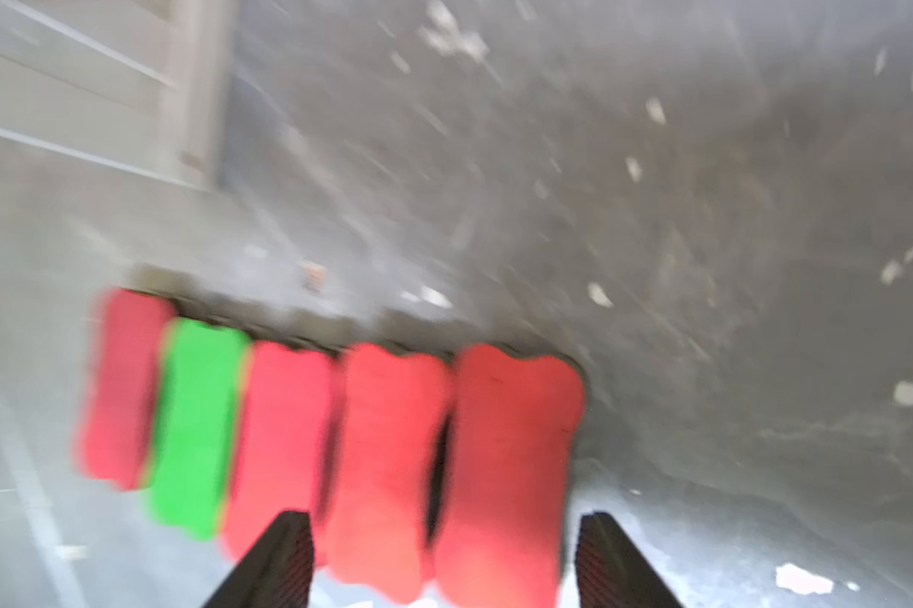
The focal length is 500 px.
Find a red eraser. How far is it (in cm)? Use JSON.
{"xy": [516, 397], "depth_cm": 14.3}
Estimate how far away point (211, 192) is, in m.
0.21
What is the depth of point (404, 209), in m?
0.18
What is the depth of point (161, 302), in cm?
19.6
